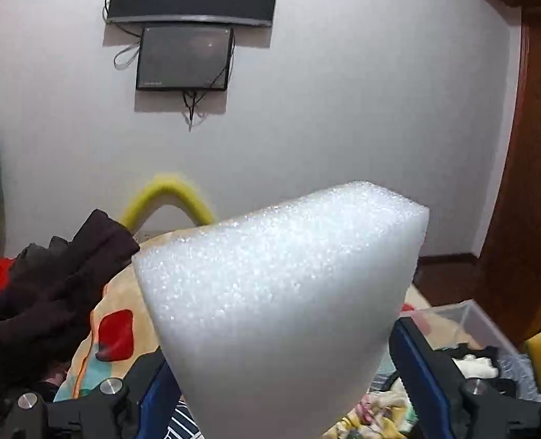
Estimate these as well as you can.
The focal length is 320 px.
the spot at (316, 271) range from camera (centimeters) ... 7.9
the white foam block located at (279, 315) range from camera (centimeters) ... 7.4
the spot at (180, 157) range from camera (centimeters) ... 138.9
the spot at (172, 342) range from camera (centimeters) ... 6.6
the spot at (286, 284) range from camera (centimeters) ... 7.5
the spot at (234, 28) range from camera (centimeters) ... 122.6
